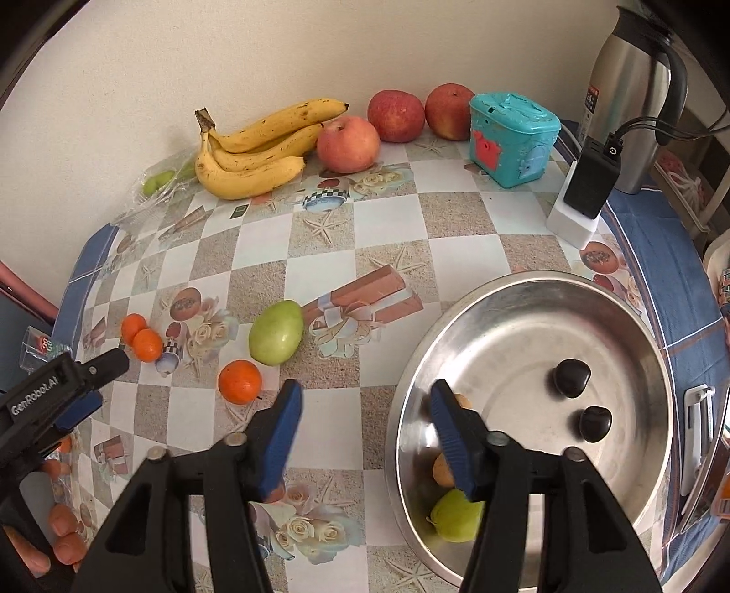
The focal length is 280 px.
i wonder if the single green pear-shaped fruit at <276, 331> is wider than 0.08 metres
True or false?
false
